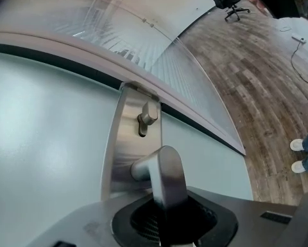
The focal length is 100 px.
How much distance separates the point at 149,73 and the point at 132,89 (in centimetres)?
6.9

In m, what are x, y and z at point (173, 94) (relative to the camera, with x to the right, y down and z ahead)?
(0.042, -0.066, 0.211)

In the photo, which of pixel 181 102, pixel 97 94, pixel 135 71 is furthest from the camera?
pixel 181 102

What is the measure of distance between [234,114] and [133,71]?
1.118 metres

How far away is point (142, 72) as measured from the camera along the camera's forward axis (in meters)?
0.180

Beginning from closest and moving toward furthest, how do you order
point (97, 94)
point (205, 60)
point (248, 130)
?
point (97, 94) → point (248, 130) → point (205, 60)

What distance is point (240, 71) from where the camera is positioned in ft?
2.992

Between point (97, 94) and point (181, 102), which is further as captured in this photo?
point (181, 102)

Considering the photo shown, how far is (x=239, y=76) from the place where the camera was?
35.58 inches

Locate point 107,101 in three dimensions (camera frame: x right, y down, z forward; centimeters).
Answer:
(-7.0, -3.3, 14.5)

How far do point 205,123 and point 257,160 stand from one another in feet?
2.686

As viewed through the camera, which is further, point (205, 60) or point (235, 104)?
point (205, 60)

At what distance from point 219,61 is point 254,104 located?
38.44 inches

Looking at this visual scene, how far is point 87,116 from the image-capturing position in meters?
0.115

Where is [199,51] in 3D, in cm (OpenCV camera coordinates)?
(93.0, -163.2, 179.4)

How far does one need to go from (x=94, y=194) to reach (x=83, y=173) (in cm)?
2.4

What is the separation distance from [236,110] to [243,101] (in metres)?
0.128

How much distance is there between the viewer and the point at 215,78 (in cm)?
122.4

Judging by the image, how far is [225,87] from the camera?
1.035m

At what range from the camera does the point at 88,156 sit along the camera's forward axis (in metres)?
0.095

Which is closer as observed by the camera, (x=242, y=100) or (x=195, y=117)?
(x=195, y=117)

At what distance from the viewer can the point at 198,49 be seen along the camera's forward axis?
1.889m

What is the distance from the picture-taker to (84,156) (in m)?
0.092
